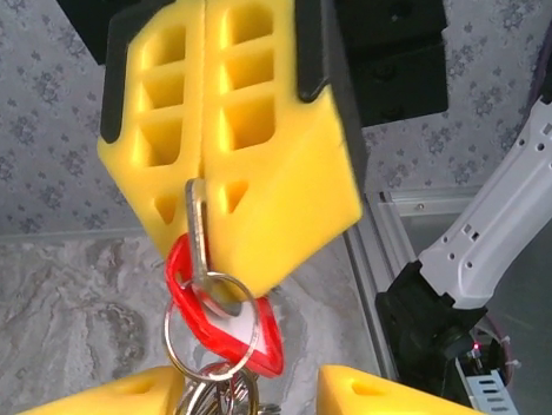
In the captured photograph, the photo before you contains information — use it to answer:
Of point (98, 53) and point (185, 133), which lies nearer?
point (185, 133)

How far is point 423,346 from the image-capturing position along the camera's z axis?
0.477 m

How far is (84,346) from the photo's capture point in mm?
575

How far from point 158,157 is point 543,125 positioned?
381mm

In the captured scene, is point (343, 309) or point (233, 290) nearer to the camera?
point (233, 290)

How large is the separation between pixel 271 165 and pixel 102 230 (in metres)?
0.784

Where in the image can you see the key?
(215, 317)

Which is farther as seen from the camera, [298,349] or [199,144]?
[298,349]

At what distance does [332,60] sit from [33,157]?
28.60 inches

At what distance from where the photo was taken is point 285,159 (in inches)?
3.26

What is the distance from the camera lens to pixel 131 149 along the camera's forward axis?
0.093 meters

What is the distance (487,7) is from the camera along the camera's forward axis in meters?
0.619

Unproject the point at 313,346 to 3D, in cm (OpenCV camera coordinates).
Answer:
(4.7, 17.4, 58.0)

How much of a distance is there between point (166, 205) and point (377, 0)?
0.083 meters

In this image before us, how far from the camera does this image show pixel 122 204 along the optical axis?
777 millimetres

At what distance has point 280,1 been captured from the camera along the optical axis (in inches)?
3.72

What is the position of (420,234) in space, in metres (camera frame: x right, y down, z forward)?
(0.224, 0.042, 0.734)

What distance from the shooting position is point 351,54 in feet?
0.451
